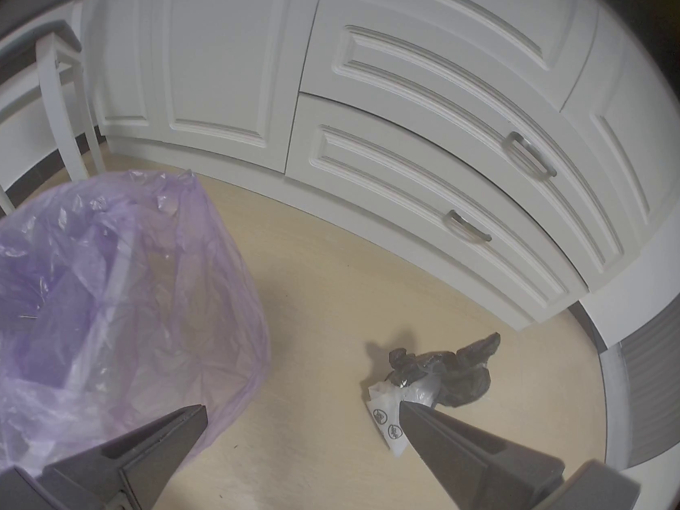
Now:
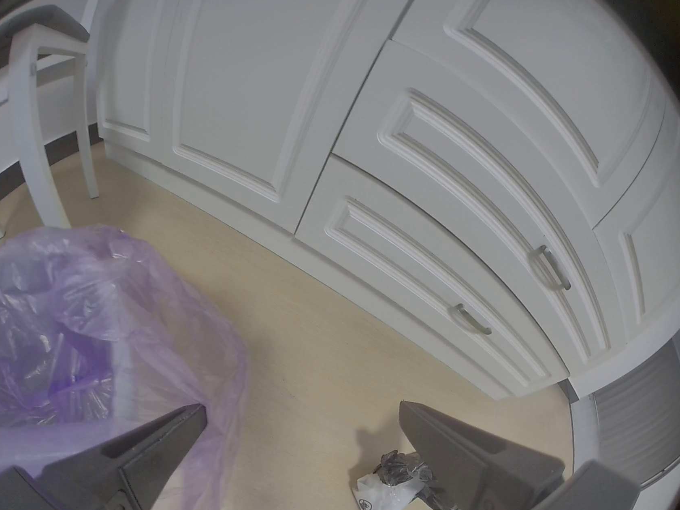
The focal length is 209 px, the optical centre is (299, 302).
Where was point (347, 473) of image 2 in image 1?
[359, 385]
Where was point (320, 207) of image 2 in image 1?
[301, 141]
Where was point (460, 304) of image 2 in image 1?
[452, 211]
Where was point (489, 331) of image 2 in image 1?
[490, 238]
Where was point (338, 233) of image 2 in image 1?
[322, 162]
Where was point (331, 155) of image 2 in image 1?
[300, 93]
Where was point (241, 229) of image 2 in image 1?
[239, 183]
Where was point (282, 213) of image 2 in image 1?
[271, 156]
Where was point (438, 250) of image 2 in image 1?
[414, 156]
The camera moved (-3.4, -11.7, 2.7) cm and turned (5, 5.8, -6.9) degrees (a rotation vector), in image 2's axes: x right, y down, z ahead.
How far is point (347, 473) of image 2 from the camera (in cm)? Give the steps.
In image 1: (359, 385)
Lens distortion: too large to triangulate
Depth by eye ≈ 28.8 cm
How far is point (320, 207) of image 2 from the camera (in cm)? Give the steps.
In image 1: (301, 141)
Lens distortion: too large to triangulate
Depth by eye ≈ 35.1 cm
